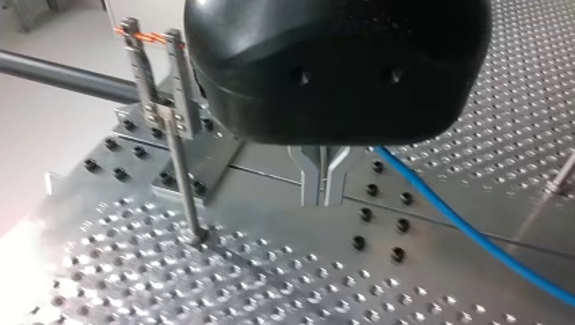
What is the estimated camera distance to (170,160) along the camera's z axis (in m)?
0.37

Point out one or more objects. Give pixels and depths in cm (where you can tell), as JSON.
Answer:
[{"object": "cable", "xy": [468, 234]}, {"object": "orange-topped clip", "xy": [178, 136], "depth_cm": 24.9}]

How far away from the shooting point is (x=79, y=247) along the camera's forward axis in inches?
12.18

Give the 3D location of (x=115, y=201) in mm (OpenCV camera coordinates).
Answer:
(-145, 24, 342)

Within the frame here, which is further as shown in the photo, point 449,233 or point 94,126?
point 94,126

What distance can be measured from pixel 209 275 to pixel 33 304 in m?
0.12

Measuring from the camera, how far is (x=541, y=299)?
294 mm

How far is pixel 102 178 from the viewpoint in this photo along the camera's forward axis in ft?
1.18

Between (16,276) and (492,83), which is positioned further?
(492,83)

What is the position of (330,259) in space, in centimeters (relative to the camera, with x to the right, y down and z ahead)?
(3.0, 6.6, 31.1)

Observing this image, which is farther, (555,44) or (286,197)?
(555,44)

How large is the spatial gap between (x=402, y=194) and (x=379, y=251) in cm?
6.3

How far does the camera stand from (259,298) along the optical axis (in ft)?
0.94

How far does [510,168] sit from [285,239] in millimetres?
229

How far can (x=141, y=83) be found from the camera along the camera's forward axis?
8.84 inches

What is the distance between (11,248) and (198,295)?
0.15 meters

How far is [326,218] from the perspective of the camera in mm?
339

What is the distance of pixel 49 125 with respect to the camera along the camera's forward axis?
4.918 ft
